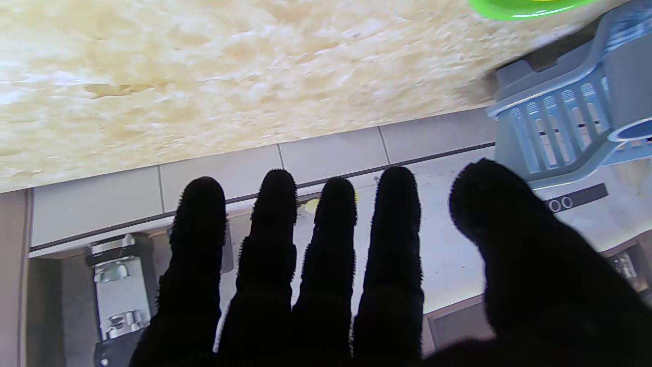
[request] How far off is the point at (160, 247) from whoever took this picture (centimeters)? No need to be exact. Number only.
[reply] 49
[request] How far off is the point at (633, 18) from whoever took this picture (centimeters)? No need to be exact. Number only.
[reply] 32
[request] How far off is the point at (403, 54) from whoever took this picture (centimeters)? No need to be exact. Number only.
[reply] 34
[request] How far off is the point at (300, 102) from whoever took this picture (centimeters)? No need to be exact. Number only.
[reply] 40
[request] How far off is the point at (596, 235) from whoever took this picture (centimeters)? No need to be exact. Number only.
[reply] 70
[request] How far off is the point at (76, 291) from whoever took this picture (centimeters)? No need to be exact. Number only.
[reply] 45
